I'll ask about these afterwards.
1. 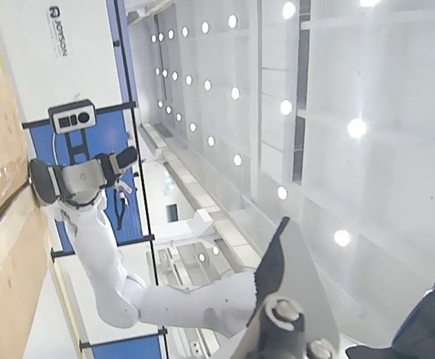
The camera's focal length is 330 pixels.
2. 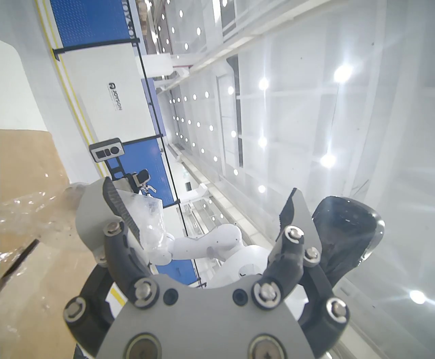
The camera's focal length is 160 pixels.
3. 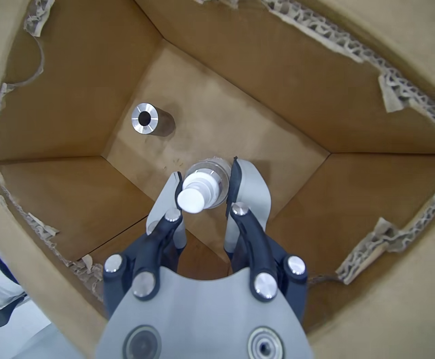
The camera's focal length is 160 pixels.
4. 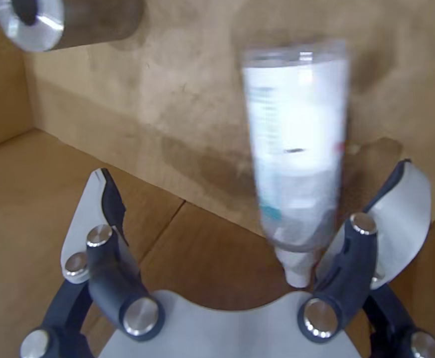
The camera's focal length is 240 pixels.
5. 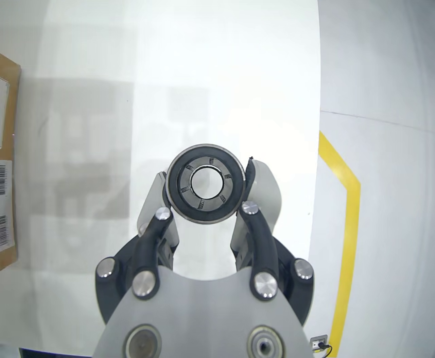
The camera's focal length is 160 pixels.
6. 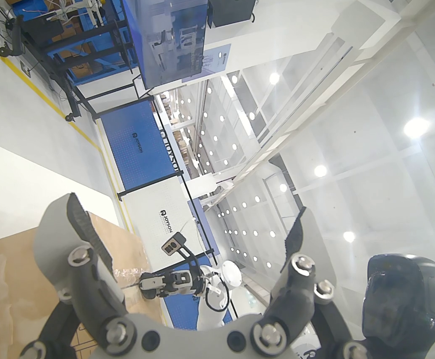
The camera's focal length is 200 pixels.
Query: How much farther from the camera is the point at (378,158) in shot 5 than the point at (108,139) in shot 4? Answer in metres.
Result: 0.70 meters
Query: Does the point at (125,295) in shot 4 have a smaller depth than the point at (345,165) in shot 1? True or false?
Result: True
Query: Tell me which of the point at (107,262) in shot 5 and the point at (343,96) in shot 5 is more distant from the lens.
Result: The point at (343,96) in shot 5
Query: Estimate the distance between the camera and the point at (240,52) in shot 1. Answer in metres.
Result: 6.13 meters
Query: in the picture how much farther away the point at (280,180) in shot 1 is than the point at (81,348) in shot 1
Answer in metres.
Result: 2.63 meters
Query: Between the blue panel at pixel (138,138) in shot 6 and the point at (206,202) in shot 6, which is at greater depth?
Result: The point at (206,202) in shot 6
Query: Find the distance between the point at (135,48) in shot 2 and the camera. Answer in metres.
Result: 2.18 meters
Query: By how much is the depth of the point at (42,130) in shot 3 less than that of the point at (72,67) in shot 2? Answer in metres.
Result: 1.84 meters
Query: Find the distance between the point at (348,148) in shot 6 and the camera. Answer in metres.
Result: 4.35 meters
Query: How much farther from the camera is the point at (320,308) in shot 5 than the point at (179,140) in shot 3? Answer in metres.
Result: 0.58 meters
